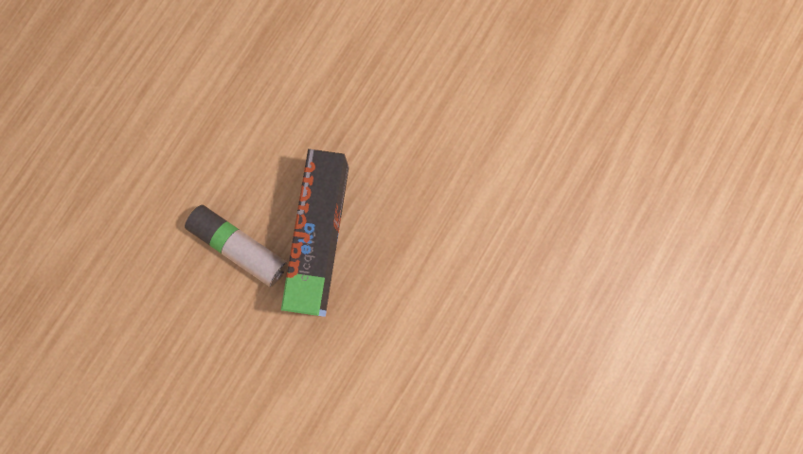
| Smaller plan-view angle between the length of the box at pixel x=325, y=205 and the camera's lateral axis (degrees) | 82 |
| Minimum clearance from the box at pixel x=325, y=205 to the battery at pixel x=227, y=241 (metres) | 0.004 |
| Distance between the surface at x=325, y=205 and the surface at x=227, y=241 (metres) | 0.051 |
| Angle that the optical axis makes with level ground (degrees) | 82 |
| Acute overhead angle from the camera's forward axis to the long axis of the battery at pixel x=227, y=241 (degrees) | 57 |
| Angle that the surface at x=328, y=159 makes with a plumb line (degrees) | 90 |
